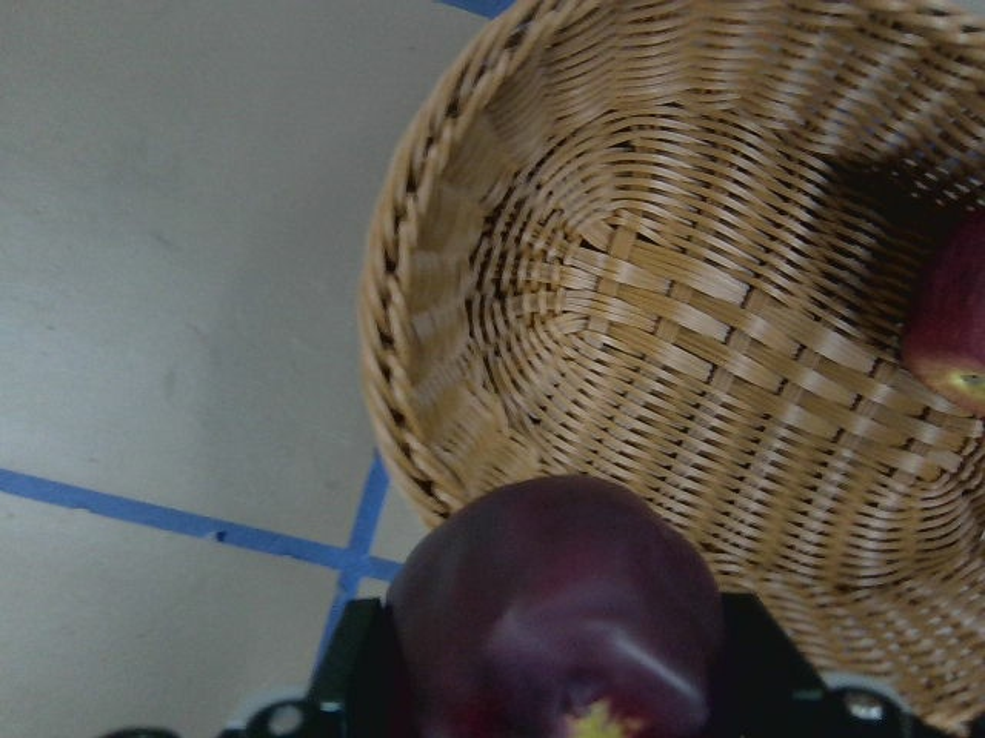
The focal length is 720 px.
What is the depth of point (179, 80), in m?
0.276
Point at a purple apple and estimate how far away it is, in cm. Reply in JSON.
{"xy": [553, 608], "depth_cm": 11.3}
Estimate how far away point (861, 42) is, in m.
0.250
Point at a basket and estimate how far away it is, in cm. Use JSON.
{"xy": [647, 308], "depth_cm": 29.8}
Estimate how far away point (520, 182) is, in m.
0.288
